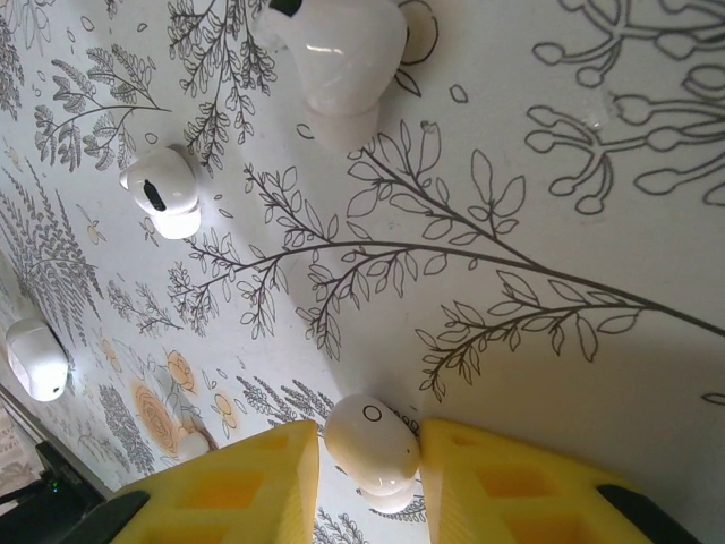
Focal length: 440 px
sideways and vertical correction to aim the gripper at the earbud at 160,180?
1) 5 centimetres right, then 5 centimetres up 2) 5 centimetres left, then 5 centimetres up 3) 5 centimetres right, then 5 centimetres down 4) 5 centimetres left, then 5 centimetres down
2)
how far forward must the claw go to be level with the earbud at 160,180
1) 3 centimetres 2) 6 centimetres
1)
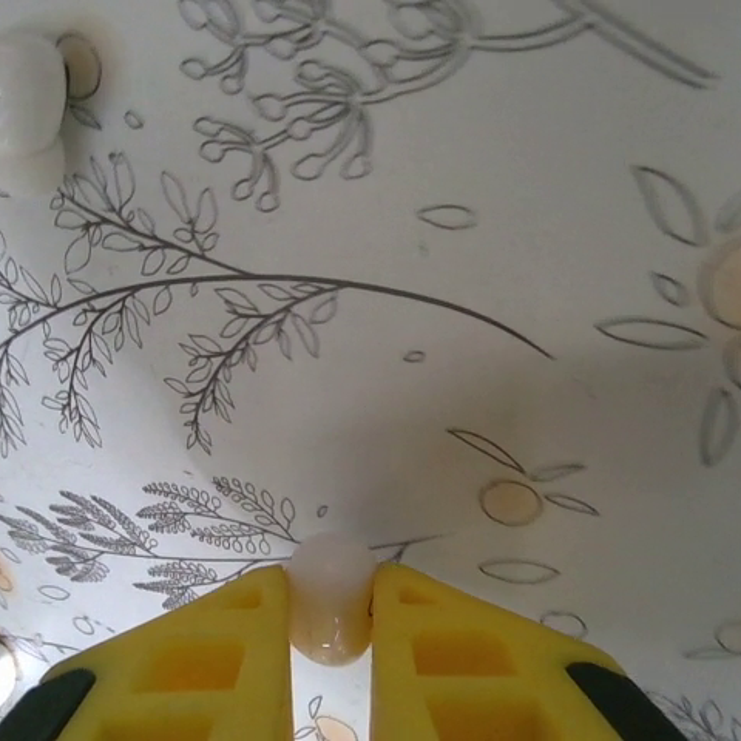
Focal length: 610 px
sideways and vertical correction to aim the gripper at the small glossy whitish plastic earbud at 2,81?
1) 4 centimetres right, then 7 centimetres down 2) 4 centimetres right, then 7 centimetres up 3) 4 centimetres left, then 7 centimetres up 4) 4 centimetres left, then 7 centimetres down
3)
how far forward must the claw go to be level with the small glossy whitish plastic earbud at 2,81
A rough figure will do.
2 centimetres
